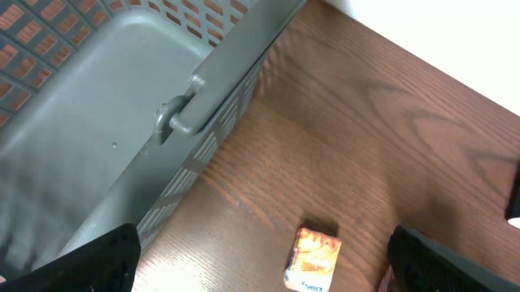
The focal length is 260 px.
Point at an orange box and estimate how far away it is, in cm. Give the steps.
Position in the image: (309, 271)
Opposite edges: (292, 256), (333, 270)
Size in the image = √((333 − 292)² + (270 − 256)²) = 43 px
True size ≈ 5.3 cm
Distance = focal length × true size ÷ size in the image = 260 × 5.3 ÷ 43 = 32.0 cm
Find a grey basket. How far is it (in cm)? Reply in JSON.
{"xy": [107, 152], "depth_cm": 35.9}
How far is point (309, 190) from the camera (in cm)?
37.3
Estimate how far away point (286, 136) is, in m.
0.386
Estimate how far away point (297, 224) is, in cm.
36.3
